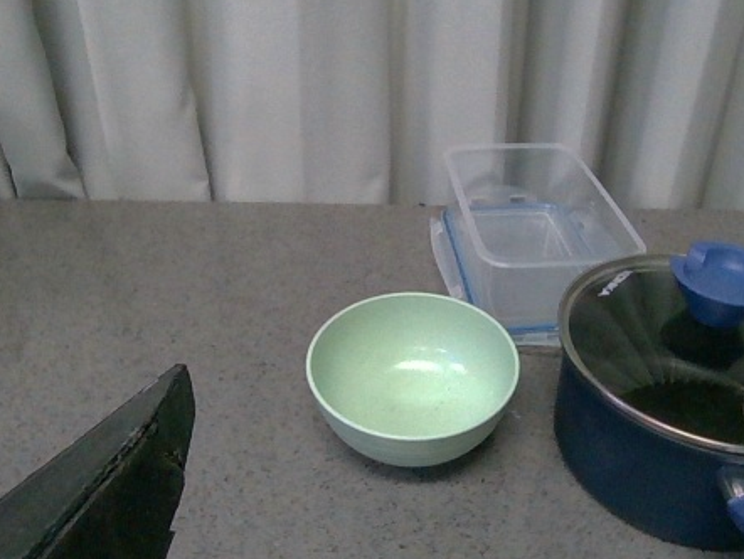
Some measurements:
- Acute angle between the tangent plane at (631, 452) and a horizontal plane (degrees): 84 deg
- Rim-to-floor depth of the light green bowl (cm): 5.2cm
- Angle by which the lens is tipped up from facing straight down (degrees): 55 deg
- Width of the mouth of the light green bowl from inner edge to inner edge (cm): 12.6cm
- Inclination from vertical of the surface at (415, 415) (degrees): 88 deg
